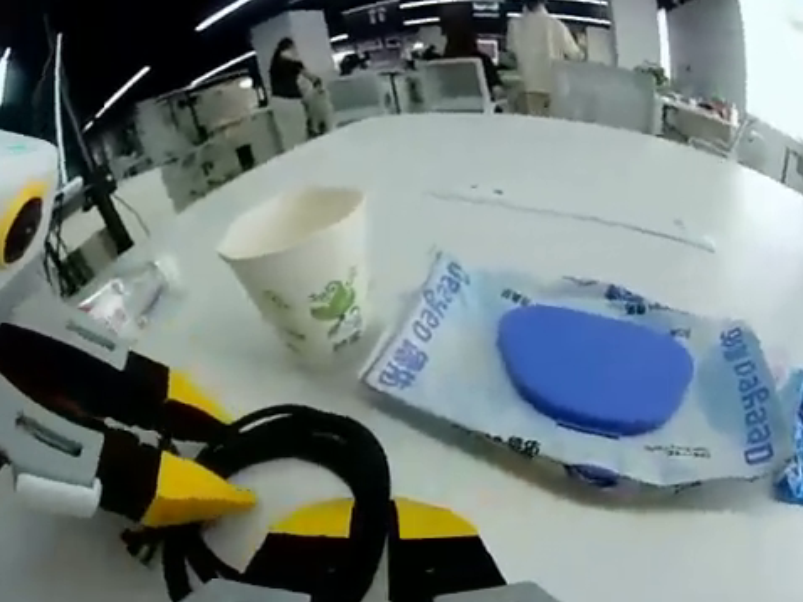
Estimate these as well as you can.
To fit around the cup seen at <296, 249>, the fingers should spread 6.0 centimeters.
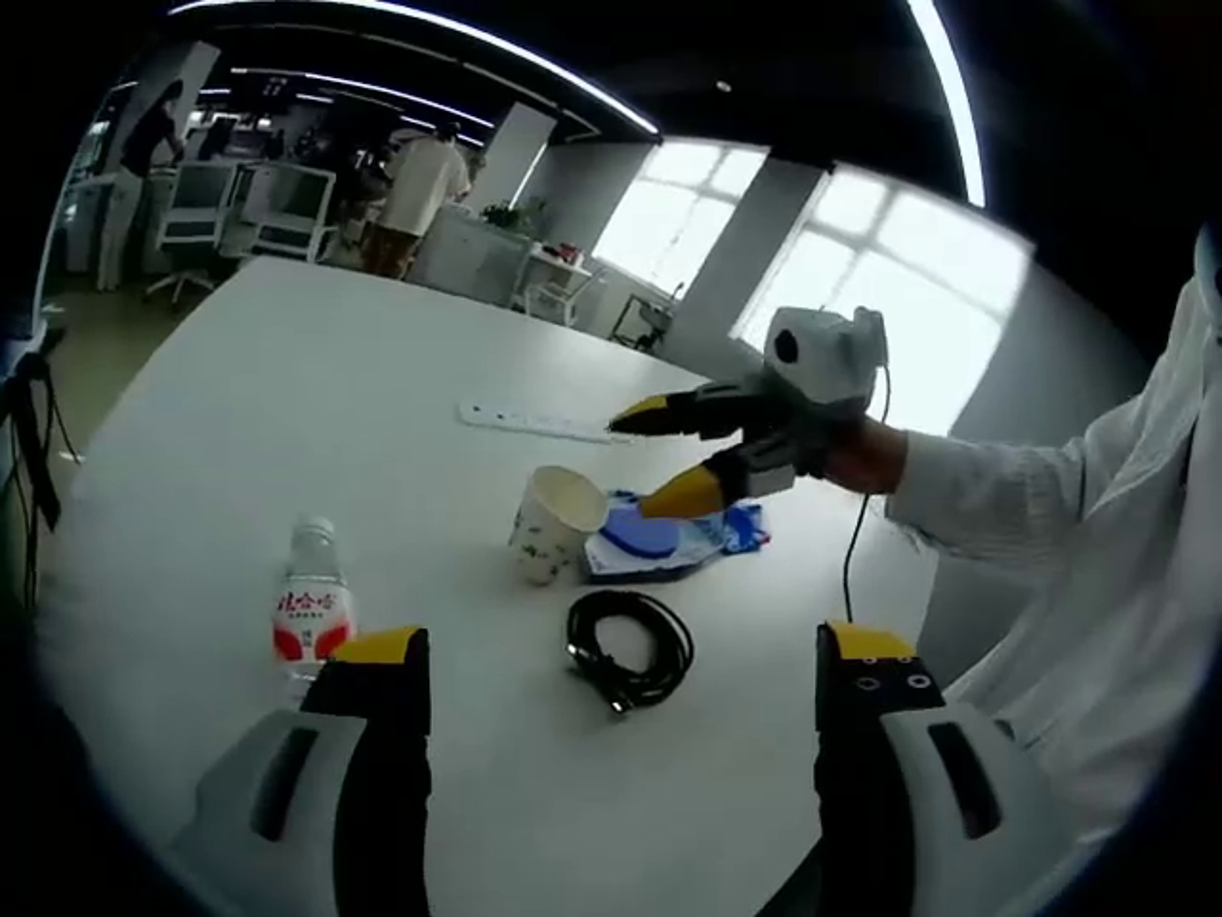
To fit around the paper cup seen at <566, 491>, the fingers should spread 5.3 centimeters.
